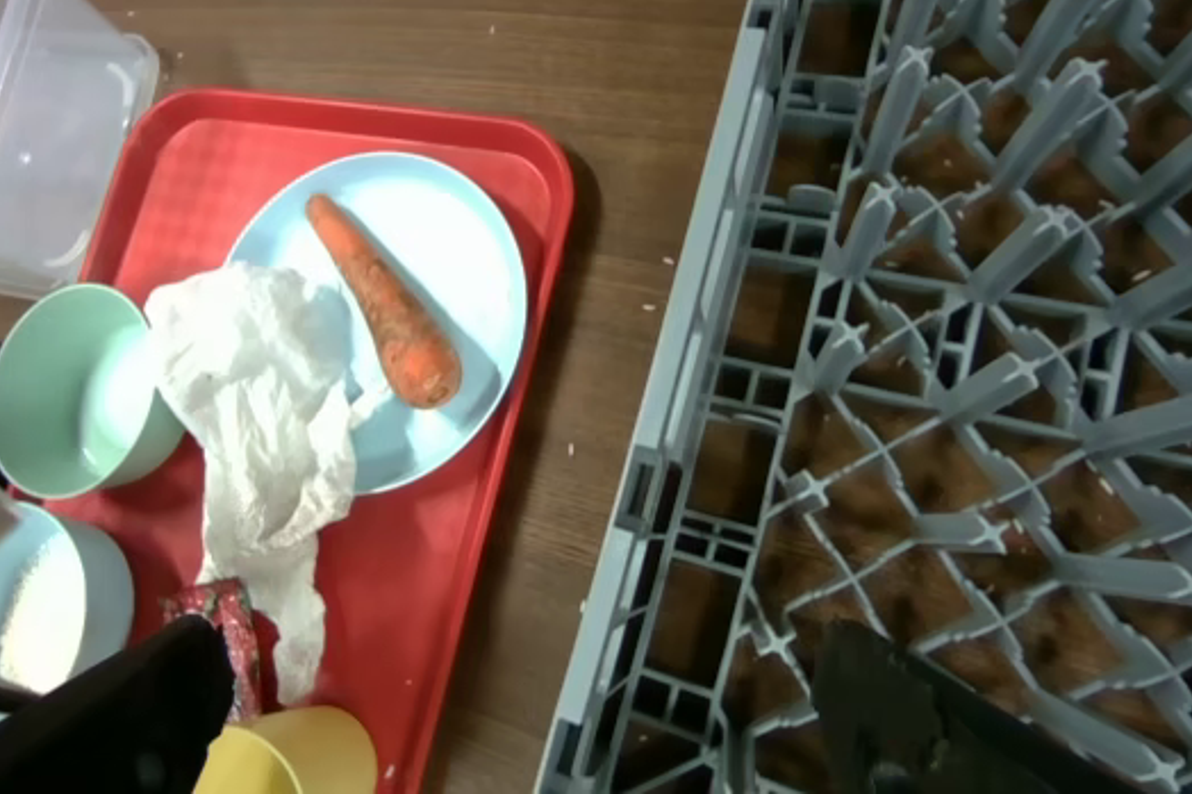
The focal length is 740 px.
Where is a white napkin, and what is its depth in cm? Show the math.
Position in the image: (253, 365)
Endpoints: (238, 266), (313, 682)
Apparent span = √((313 − 238)² + (682 − 266)²) = 423 px
Actual span ≈ 21.0 cm
Distance = focal length × actual span ÷ apparent span = 740 × 21.0 ÷ 423 = 36.7 cm
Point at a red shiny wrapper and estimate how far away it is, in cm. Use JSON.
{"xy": [221, 599], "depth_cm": 38.5}
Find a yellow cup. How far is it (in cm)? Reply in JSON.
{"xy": [299, 751], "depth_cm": 29.9}
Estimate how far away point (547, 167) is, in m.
0.38
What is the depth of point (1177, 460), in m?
0.28
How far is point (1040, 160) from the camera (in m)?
0.29
